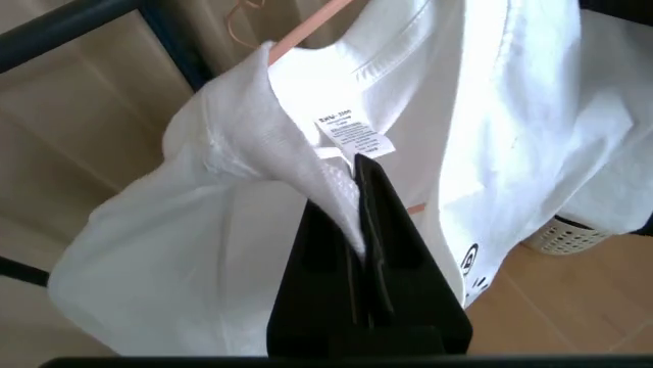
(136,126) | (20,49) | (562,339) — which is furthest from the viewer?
(562,339)

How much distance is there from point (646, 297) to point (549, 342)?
35.0 centimetres

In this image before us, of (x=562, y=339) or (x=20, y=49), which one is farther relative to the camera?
(x=562, y=339)

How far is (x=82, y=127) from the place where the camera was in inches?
20.31

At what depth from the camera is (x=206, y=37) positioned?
0.522 metres

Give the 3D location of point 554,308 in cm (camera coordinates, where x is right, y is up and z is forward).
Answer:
(79.7, -42.4, 112.8)

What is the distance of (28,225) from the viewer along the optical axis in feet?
1.847

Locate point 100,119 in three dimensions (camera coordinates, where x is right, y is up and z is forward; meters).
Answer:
(-0.355, 0.105, 0.526)

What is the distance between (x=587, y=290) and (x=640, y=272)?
0.606ft

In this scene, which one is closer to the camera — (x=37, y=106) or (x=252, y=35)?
(x=37, y=106)

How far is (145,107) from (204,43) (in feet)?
0.489

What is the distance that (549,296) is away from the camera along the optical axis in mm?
1149

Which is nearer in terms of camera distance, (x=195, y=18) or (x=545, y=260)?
(x=195, y=18)

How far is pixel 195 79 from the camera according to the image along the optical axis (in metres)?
0.564

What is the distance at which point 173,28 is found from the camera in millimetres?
492

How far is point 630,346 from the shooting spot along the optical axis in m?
1.022

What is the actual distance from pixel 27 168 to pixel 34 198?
0.066 meters

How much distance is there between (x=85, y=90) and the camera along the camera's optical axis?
0.482 m

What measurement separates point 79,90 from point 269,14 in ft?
1.049

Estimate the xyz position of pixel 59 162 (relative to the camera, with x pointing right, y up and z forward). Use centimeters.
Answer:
(-42.4, 3.7, 53.0)

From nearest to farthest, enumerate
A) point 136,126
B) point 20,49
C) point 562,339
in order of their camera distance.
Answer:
point 20,49
point 136,126
point 562,339

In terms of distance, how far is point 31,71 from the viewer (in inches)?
16.66

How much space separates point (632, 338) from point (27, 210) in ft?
5.280
